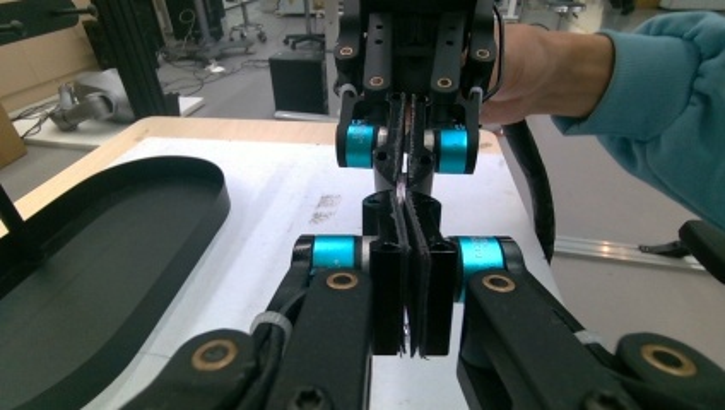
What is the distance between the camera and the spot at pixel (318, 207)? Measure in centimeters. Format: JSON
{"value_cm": 39.4}
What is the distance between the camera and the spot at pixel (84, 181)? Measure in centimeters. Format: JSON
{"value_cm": 38.2}
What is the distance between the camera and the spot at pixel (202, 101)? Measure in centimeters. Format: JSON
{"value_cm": 231.2}
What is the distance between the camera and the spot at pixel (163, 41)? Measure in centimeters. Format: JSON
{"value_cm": 312.7}
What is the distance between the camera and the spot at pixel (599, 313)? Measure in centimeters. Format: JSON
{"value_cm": 106.4}
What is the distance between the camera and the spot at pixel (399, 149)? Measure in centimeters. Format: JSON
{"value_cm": 15.3}
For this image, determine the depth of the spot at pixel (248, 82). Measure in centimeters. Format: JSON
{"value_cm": 263.2}
